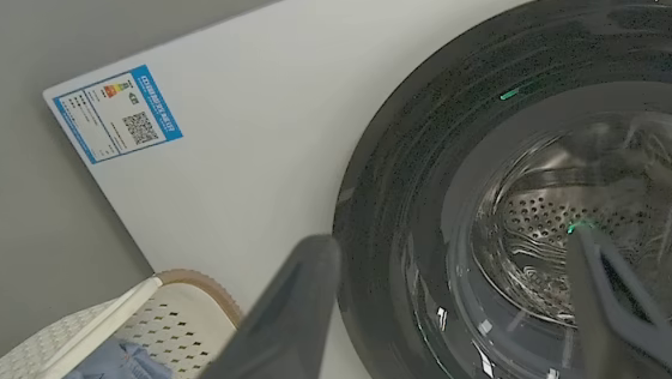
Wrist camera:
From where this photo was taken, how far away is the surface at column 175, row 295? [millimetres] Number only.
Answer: 540
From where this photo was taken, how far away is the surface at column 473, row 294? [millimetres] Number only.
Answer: 535
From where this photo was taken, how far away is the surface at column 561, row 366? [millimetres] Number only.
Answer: 547
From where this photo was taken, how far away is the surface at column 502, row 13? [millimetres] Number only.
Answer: 380
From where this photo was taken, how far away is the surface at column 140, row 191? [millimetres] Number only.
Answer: 576
